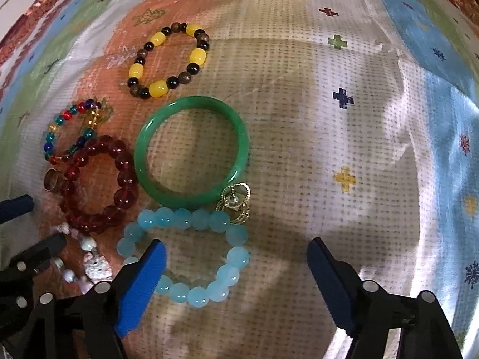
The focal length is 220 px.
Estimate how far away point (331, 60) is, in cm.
13.4
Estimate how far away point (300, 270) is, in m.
0.107
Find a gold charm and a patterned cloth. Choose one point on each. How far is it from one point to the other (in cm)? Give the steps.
Gold charm: pixel (236, 202), depth ≈ 11.9 cm
Patterned cloth: pixel (366, 133), depth ≈ 12.1 cm
Gap across the image ≈ 9.4 cm
Depth gap = 12.1 − 11.9 = 0.2 cm
Distance = √(gap across the image² + depth gap²) = √(9.4² + 0.2²) = 9.4 cm
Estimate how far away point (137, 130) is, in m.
0.138
